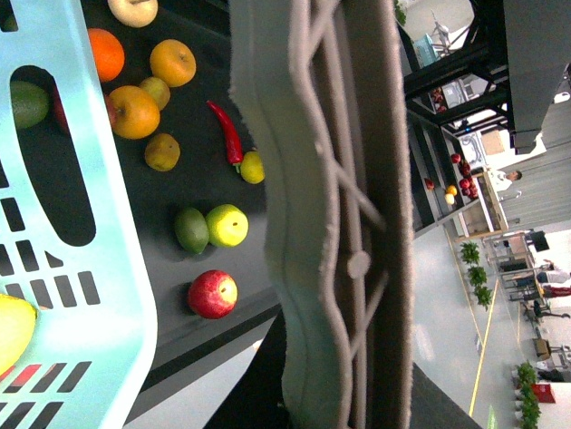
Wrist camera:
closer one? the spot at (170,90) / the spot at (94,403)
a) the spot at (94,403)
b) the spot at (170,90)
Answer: a
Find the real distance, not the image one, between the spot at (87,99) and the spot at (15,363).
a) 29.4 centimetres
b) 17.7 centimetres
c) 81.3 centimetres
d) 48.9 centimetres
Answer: b
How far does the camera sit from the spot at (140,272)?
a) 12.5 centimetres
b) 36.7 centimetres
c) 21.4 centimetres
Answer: c
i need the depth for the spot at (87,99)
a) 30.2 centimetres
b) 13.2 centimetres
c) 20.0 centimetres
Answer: c
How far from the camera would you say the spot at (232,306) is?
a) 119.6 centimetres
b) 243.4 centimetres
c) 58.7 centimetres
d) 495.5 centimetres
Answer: c
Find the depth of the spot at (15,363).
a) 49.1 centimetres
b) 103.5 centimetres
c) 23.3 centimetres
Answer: c
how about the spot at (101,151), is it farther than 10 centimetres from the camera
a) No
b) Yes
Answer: b
